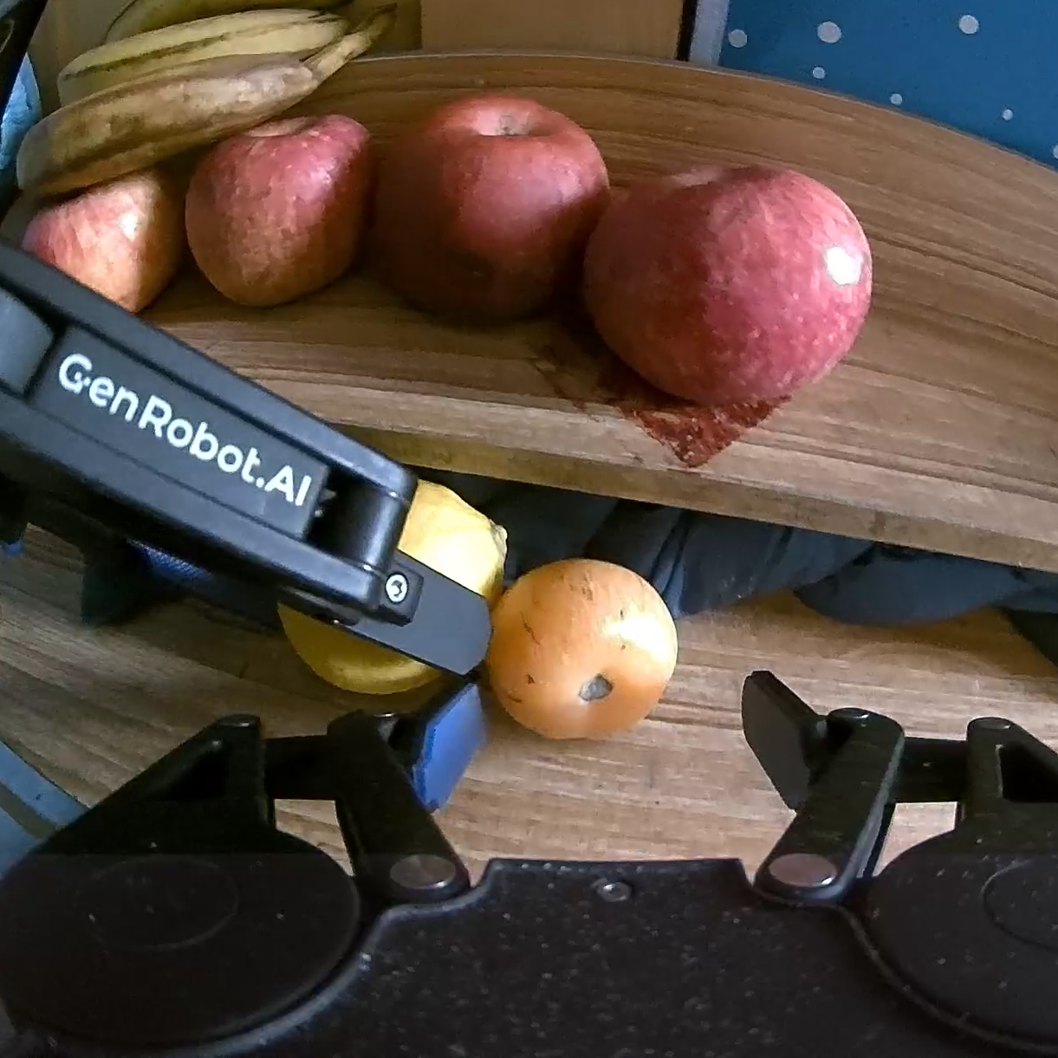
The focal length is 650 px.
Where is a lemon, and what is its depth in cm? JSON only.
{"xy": [455, 542], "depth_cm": 14.9}
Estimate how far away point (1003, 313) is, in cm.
19.3
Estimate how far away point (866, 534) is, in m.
0.150
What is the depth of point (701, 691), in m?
0.181
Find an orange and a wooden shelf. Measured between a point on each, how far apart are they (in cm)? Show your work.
Orange: pixel (580, 646), depth ≈ 14.4 cm
Wooden shelf: pixel (996, 417), depth ≈ 16.9 cm
Gap across the image ≈ 13.6 cm
Depth gap = 16.9 − 14.4 = 2.5 cm
Total distance = √(gap across the image² + depth gap²) = √(13.6² + 2.5²) = 13.8 cm
